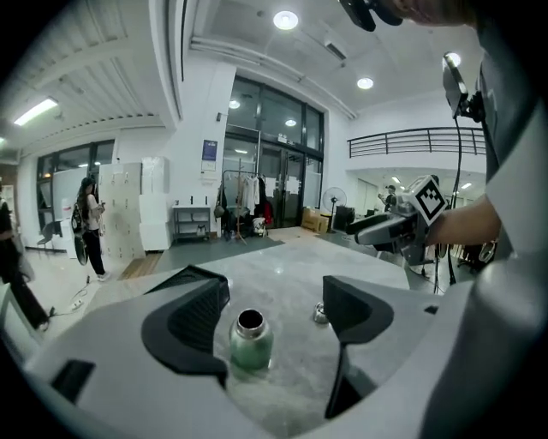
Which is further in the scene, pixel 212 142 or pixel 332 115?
pixel 332 115

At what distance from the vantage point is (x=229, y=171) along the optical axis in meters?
2.674

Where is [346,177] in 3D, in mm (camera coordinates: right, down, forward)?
(3084, -1641, 4929)

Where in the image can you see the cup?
[250, 342]

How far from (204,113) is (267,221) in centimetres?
290.6

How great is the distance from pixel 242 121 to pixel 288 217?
3126 millimetres

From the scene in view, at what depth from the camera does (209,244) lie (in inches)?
94.51

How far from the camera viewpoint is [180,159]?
2.157 m

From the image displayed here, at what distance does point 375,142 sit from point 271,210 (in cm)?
466.8

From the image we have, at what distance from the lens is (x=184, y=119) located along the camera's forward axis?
2003mm

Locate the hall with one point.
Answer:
(90, 225)

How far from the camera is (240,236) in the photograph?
2644 mm

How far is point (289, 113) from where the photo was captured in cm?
358.3

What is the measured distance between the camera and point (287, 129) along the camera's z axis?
3.643 m

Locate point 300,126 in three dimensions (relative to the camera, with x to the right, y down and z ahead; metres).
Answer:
(0.918, -3.047, 3.859)

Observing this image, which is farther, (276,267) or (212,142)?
(212,142)

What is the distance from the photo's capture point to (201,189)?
2488mm

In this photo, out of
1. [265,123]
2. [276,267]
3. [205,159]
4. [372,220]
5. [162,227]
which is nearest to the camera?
[372,220]

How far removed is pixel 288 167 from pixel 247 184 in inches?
62.17
